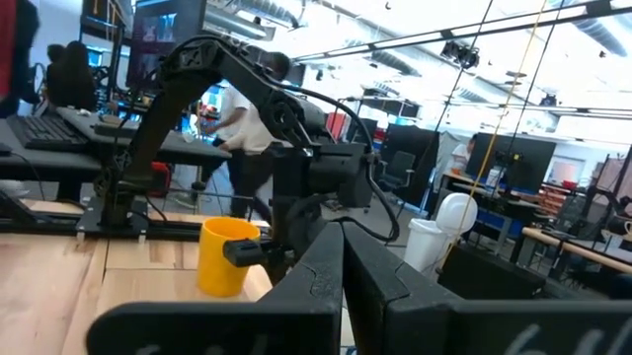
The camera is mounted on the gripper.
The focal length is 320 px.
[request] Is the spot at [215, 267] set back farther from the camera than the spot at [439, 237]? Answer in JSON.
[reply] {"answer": false}
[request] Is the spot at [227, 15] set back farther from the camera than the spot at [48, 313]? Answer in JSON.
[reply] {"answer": true}
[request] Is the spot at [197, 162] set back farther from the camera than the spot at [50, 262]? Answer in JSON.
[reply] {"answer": true}
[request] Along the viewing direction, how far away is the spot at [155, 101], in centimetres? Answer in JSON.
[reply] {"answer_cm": 55.9}
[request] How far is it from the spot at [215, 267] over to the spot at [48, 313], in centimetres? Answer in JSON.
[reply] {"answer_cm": 22.0}
